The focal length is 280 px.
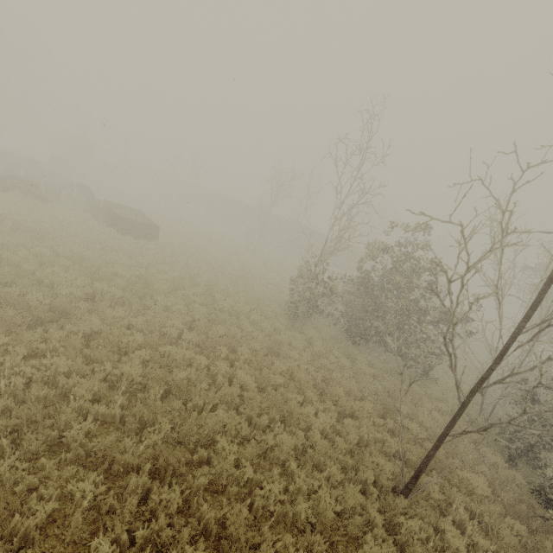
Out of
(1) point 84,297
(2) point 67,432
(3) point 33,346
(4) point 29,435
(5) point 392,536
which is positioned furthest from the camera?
(1) point 84,297

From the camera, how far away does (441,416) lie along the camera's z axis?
1079cm

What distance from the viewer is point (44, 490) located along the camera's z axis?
13.2ft

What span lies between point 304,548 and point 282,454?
5.65 ft

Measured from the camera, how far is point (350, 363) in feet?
42.1

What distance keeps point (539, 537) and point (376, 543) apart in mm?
5488

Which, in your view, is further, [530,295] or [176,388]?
[530,295]

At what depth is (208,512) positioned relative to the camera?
446 centimetres

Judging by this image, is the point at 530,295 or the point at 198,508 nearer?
the point at 198,508

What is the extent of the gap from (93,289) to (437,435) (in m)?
13.2

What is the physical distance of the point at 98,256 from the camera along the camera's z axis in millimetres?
13055

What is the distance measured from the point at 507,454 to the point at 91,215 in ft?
91.6

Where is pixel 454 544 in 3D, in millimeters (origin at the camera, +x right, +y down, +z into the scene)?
(3511, 5280, 5441)

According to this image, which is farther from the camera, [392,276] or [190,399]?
[392,276]

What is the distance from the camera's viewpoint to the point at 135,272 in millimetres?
13406

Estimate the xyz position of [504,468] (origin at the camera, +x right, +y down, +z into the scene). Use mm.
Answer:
(7597, 6415, 9227)

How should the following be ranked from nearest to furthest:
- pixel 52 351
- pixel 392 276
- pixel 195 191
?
pixel 52 351
pixel 392 276
pixel 195 191

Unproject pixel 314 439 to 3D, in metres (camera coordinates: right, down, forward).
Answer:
(0.96, 4.18, 7.10)

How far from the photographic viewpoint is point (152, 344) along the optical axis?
326 inches

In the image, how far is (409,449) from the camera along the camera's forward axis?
316 inches

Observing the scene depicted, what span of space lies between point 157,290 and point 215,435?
27.0 ft
